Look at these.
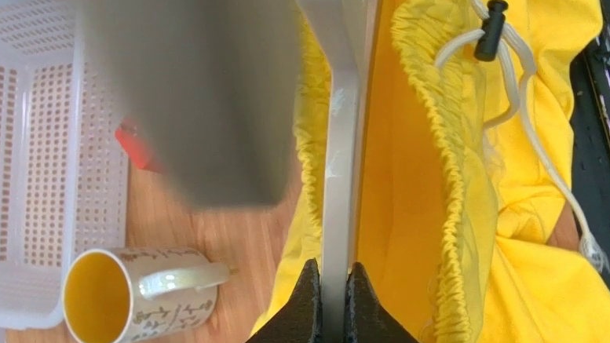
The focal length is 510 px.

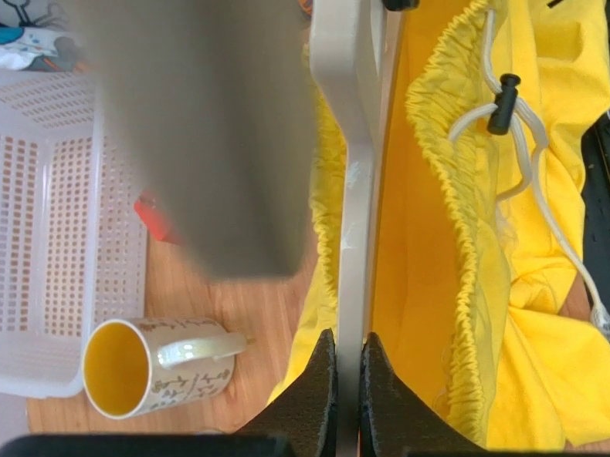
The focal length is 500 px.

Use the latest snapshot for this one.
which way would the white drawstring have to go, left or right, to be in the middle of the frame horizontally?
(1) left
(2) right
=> 1
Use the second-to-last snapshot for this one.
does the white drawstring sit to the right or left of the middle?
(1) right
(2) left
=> 1
